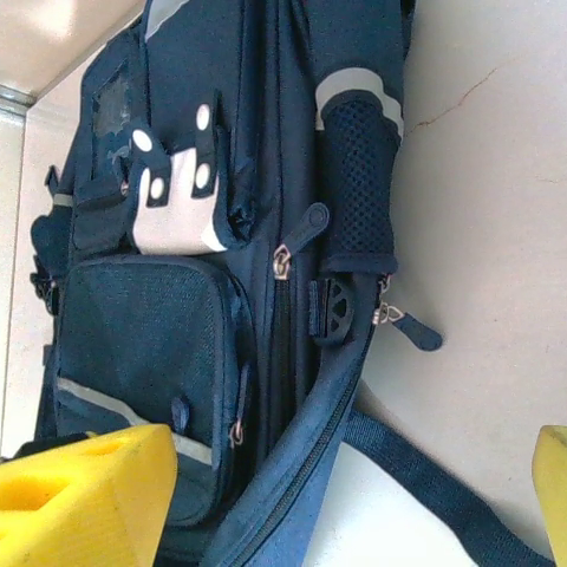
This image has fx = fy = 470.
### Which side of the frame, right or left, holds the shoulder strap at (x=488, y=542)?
Right.

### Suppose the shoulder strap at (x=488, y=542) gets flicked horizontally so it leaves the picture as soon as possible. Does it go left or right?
Right.

